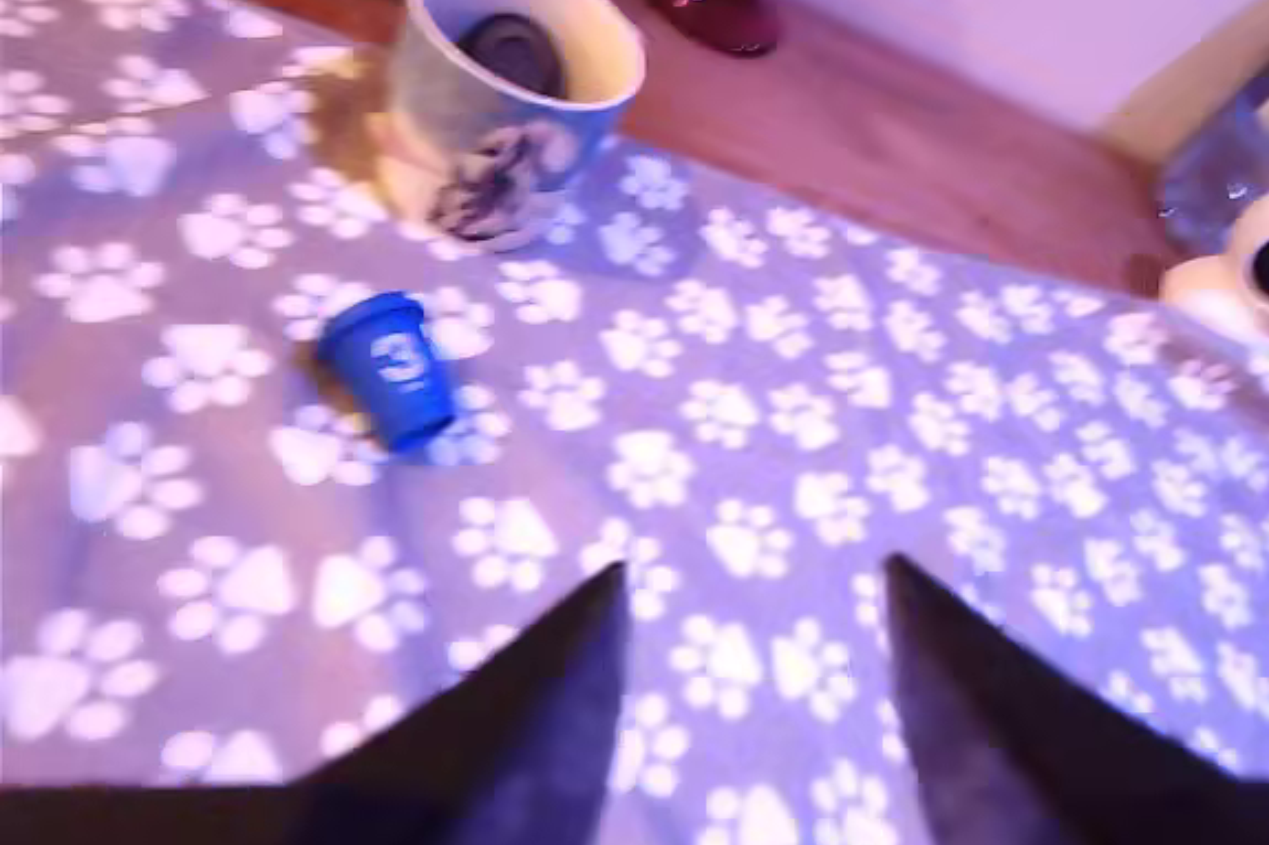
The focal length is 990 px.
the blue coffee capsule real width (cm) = 2.9
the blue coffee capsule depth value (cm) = 30.0
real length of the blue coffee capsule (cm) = 4.6
